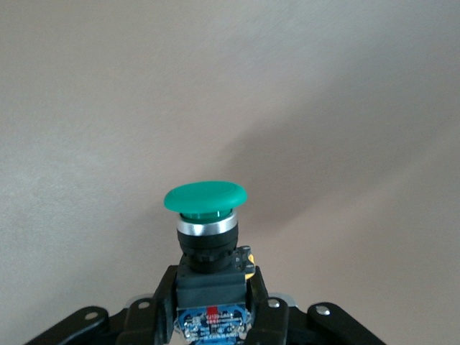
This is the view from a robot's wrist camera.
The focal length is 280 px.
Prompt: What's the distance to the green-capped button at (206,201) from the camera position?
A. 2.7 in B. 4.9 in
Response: B

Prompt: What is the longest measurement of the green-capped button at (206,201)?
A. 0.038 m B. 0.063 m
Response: A

